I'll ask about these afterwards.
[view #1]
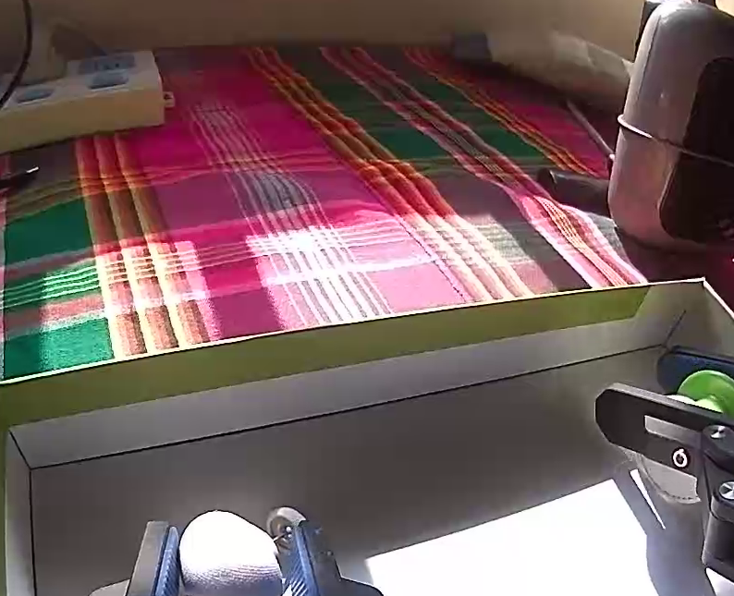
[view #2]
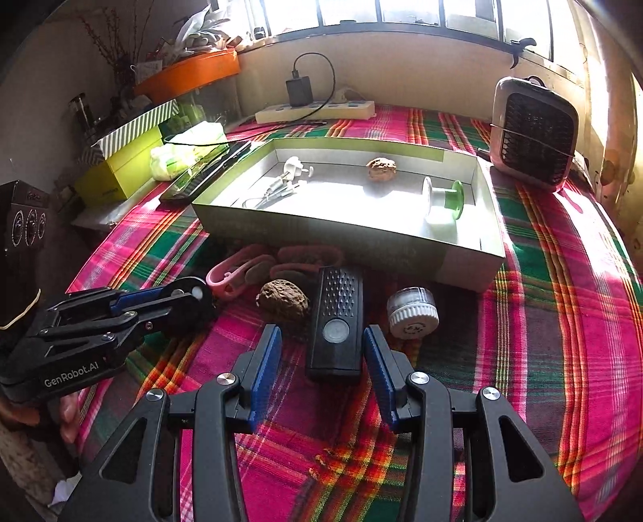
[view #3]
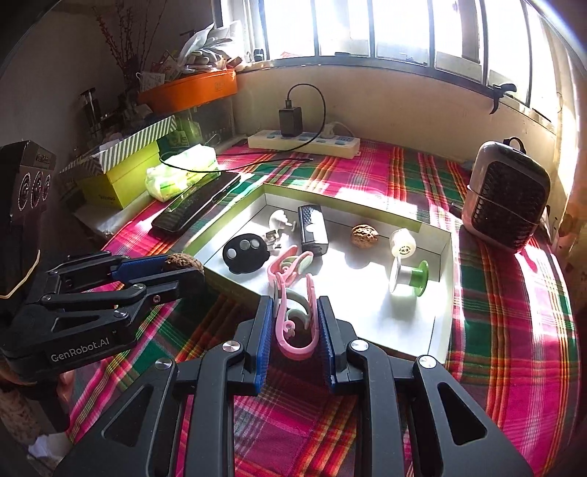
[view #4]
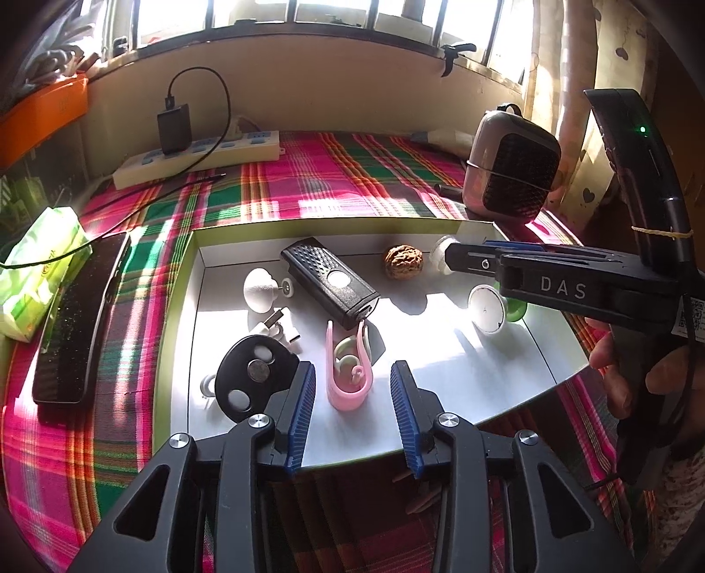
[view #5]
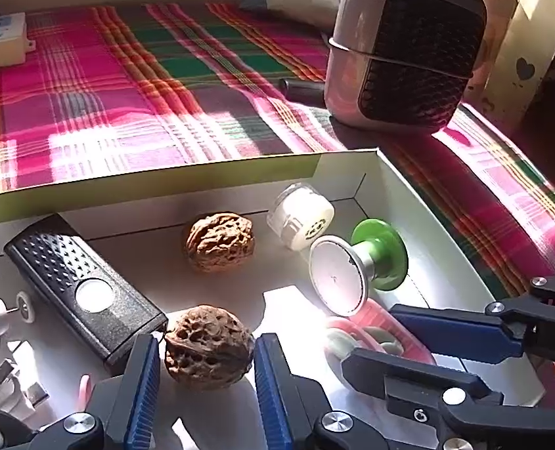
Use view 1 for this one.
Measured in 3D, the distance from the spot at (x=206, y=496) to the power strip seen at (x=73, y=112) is 231mm.
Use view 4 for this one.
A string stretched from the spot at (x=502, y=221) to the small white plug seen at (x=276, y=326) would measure 290mm.
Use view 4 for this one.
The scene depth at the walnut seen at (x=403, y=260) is 179mm.
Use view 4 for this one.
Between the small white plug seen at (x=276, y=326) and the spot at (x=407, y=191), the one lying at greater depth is the spot at (x=407, y=191).
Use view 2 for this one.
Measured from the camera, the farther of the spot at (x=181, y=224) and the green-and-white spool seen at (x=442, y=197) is the spot at (x=181, y=224).
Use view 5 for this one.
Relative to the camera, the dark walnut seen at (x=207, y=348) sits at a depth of 108mm.
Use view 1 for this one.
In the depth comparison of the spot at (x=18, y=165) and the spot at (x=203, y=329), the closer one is the spot at (x=203, y=329).
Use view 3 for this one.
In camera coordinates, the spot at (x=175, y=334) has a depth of 181mm.
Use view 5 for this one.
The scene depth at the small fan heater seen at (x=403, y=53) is 246mm.
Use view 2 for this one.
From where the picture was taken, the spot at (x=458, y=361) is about 117mm away.
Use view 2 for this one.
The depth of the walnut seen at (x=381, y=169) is 217mm.
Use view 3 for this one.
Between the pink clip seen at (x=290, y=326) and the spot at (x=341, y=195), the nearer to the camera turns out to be the pink clip seen at (x=290, y=326).
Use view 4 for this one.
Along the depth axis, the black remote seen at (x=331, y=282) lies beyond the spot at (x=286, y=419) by 79mm.
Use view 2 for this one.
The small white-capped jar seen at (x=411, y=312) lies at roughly 115mm from the camera.
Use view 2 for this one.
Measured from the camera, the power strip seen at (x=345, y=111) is 397mm away.
